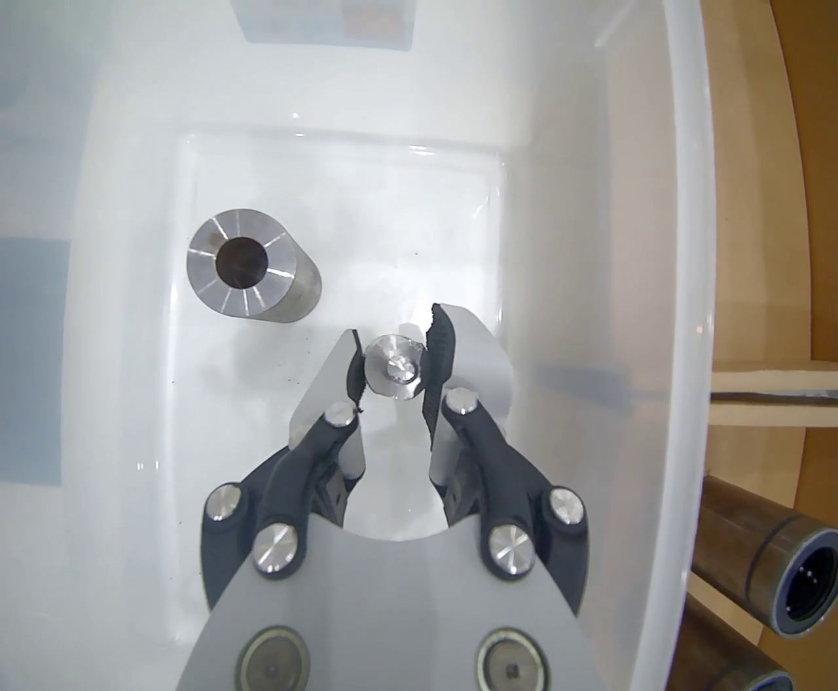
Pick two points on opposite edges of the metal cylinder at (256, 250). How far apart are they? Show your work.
Real size ≈ 3.7 cm
Endpoints: (248, 318), (261, 213)
Size in pixels = √((261 − 248)² + (318 − 213)²) = 106 px
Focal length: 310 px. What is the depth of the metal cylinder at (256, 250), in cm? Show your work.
Distance from the camera = focal length × real size ÷ size in pixels = 310 × 3.7 ÷ 106 = 10.8 cm
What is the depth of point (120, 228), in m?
0.145
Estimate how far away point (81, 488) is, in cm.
14.7
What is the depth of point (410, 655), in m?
0.045
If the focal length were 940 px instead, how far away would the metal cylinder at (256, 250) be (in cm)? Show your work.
Distance from the camera = focal length × real size ÷ size in pixels = 940 × 3.7 ÷ 106 = 32.8 cm
